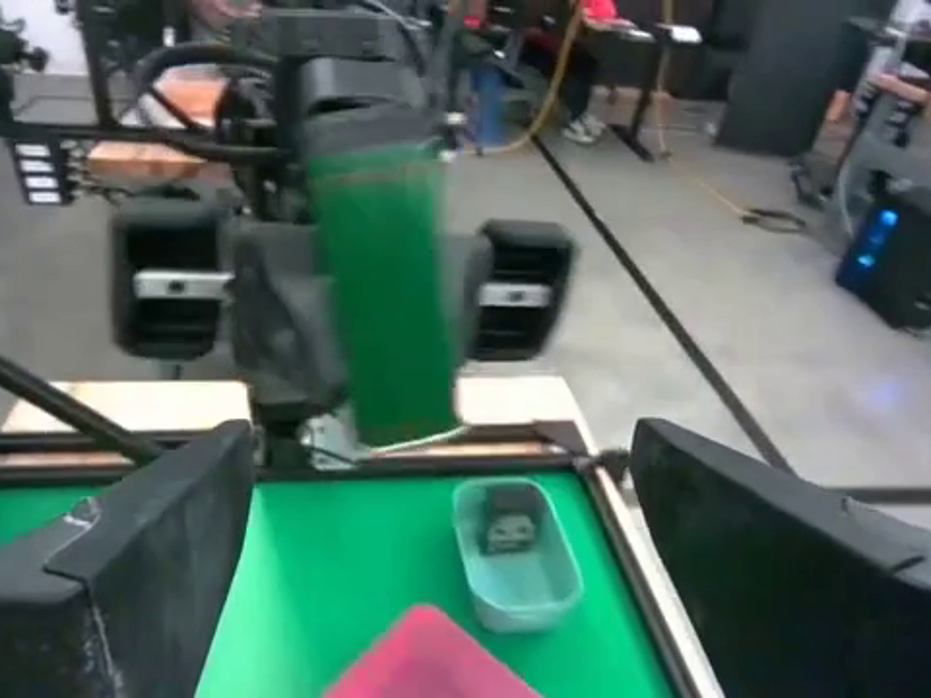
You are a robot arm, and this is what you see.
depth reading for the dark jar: 0.661 meters
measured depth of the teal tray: 0.682 meters
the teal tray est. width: 0.116 meters
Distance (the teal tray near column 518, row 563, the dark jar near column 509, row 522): 0.056 meters
